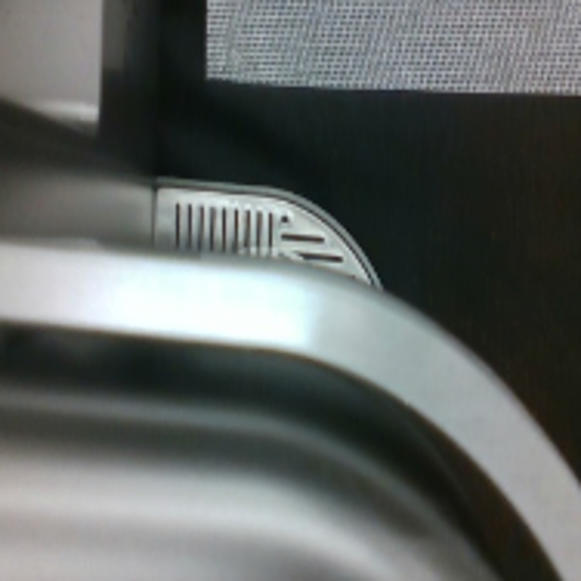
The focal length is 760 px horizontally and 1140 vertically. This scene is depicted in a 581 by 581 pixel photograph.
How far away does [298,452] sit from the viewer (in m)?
0.094

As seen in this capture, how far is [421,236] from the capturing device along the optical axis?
39.2cm

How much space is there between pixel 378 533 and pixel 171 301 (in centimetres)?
3.4

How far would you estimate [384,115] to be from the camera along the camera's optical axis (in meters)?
0.390

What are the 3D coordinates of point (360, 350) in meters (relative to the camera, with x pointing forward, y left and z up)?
(0.099, -0.009, -0.005)

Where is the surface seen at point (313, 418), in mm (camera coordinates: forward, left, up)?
(99, -3, -11)

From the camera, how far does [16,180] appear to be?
0.185 meters

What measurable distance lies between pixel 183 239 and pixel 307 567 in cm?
29.1

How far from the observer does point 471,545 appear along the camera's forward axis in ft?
0.305

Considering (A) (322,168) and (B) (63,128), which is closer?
(B) (63,128)

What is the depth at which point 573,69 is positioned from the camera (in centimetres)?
39.1

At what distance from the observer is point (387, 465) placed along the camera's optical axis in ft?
0.314

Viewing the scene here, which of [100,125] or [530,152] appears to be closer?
[100,125]

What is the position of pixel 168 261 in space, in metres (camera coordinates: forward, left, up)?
(0.101, 0.016, 0.003)

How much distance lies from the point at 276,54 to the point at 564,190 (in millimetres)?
154

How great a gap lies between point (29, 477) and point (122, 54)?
21.3 cm

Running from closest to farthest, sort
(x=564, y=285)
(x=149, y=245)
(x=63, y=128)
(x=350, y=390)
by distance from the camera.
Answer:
(x=350, y=390), (x=63, y=128), (x=149, y=245), (x=564, y=285)

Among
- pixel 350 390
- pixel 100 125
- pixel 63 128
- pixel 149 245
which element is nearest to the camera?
pixel 350 390

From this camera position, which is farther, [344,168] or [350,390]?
[344,168]

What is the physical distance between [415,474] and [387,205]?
0.300 m

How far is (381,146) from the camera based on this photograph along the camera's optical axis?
0.390 m

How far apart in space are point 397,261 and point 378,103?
5.5 cm

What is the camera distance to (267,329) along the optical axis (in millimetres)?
100
